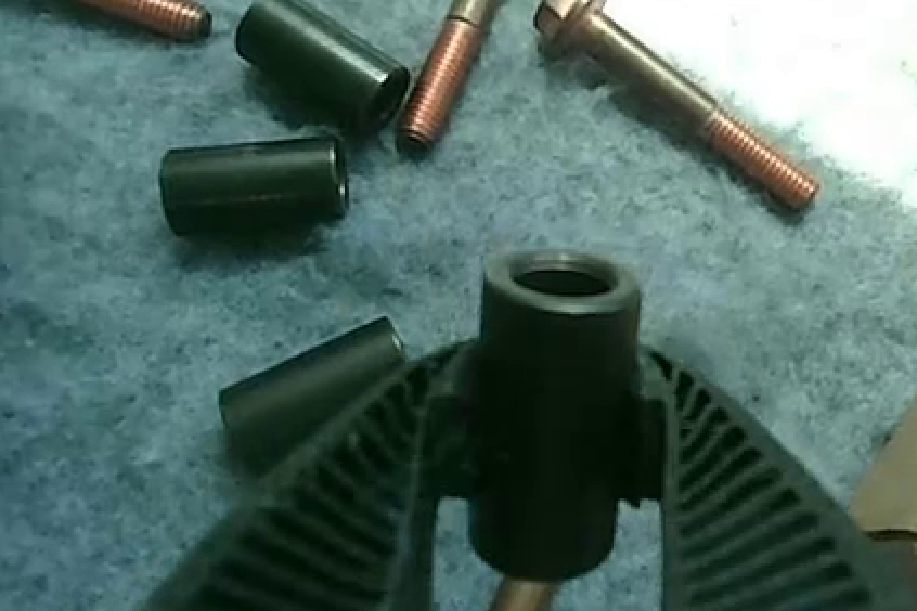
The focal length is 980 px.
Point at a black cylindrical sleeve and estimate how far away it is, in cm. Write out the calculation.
Location: (560, 317)
Edge pixels: (551, 581), (559, 252)
Size in pixels = √((559 − 551)² + (581 − 252)²) = 329 px
Physical size ≈ 4.1 cm
Depth = focal length × physical size ÷ size in pixels = 980 × 4.1 ÷ 329 = 12.2 cm
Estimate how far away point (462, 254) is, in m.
0.209
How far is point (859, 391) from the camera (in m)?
0.207
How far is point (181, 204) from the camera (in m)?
0.194
